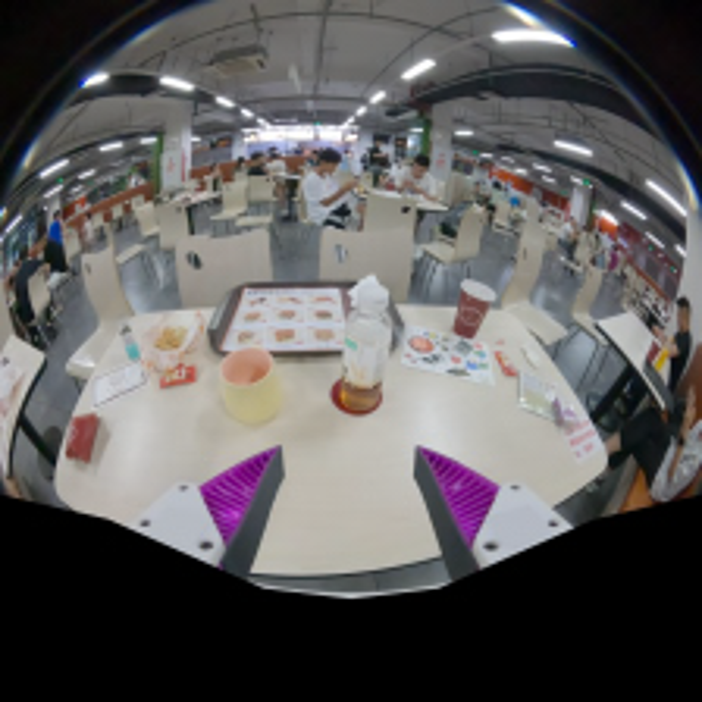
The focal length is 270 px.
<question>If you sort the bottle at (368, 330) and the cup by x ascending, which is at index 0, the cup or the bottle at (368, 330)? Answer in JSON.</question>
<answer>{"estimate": "the cup"}</answer>
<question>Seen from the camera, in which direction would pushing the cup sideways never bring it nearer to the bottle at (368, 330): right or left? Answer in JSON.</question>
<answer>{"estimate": "left"}</answer>
